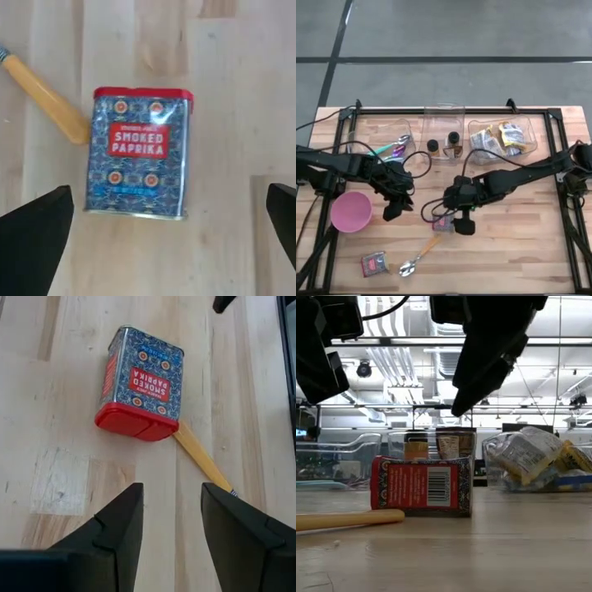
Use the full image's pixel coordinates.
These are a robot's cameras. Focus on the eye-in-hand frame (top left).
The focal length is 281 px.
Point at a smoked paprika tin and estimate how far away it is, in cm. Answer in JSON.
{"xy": [139, 153], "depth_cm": 17.2}
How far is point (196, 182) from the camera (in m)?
0.210
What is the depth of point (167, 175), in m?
0.168
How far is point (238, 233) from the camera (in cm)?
20.2
